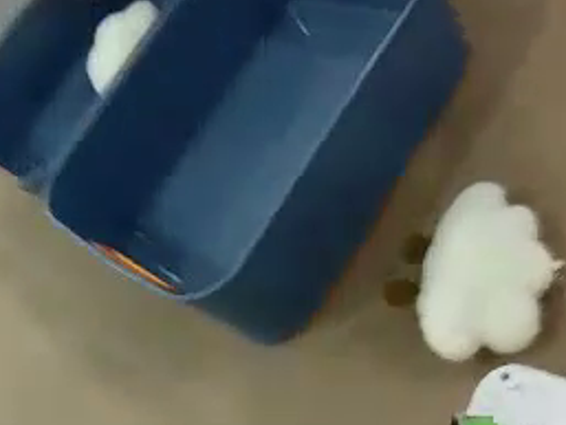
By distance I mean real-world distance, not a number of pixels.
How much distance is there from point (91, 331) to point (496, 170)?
31.7cm

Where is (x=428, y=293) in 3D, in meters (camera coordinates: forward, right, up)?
(0.433, 0.080, -0.044)

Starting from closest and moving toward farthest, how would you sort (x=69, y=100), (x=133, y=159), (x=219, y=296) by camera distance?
(x=219, y=296)
(x=133, y=159)
(x=69, y=100)

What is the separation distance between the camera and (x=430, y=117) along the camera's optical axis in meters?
0.519

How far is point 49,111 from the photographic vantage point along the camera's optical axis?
0.743 meters

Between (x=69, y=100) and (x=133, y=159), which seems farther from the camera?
(x=69, y=100)

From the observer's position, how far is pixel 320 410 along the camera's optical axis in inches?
18.46

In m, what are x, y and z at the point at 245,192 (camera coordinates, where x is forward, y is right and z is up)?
(0.577, -0.027, 0.014)

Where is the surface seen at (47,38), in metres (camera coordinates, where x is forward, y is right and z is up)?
(0.725, -0.221, 0.167)

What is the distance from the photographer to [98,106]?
1.827ft

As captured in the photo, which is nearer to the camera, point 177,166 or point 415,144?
point 415,144

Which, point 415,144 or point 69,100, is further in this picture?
point 69,100

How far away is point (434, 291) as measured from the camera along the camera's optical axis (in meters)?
0.430

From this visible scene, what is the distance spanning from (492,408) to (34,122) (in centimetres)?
53.1

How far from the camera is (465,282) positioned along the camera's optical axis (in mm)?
421

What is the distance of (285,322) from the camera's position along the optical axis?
0.483 metres

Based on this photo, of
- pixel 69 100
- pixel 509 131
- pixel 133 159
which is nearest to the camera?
pixel 509 131

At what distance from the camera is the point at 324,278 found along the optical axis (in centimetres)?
49.4

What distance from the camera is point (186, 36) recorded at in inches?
23.22

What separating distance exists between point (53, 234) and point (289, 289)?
0.281m

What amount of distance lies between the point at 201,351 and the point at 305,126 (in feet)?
0.579

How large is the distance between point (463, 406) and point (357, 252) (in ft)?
0.418

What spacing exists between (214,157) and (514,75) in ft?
0.760
